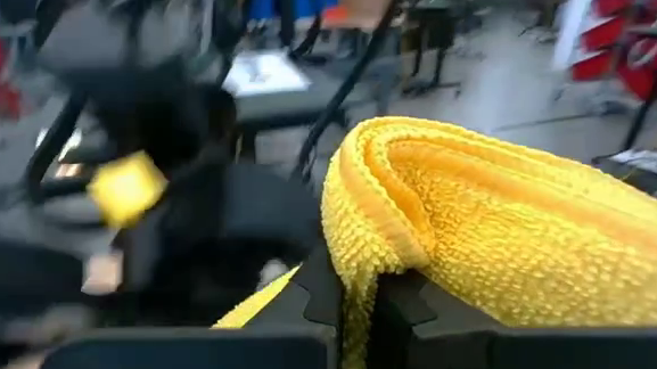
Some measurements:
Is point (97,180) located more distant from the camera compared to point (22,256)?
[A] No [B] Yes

B

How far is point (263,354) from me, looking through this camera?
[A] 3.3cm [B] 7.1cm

A

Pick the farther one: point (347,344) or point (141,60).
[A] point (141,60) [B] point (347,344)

A

